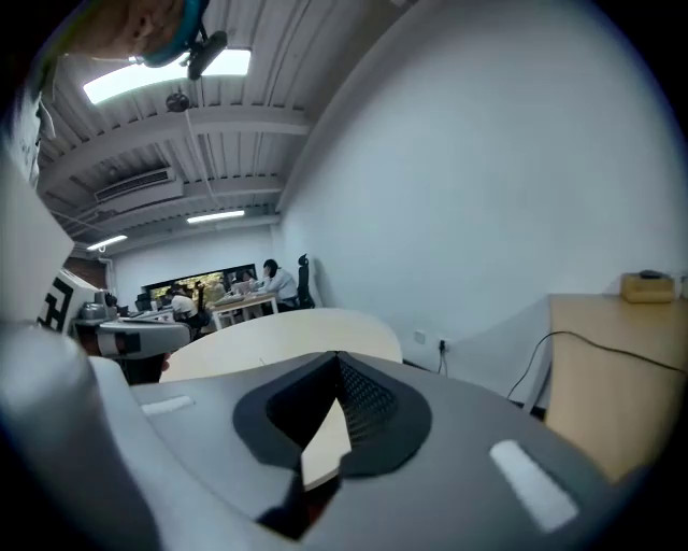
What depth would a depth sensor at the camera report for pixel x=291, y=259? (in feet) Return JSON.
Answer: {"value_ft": 11.5}
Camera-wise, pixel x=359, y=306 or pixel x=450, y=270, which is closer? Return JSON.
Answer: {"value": "pixel x=450, y=270"}
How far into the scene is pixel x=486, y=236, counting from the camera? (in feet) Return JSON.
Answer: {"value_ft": 2.1}
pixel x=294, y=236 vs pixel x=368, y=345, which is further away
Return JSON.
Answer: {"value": "pixel x=294, y=236"}
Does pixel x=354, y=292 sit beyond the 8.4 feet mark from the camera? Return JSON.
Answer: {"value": false}
